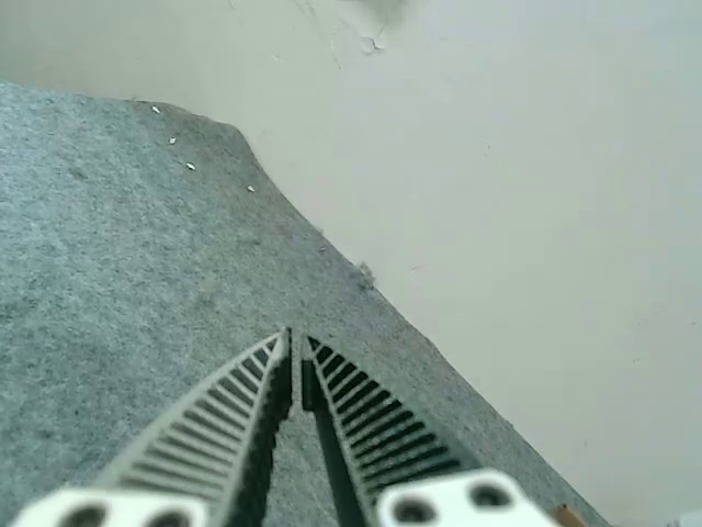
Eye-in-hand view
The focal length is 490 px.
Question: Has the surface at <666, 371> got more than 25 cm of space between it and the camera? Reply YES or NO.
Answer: YES

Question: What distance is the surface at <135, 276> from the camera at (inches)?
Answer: 11.7 in

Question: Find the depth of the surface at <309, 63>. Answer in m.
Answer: 0.506 m

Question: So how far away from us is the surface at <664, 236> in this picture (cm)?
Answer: 41.6 cm

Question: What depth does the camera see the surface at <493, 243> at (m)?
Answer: 0.485 m

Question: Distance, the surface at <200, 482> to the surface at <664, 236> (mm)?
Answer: 447 mm

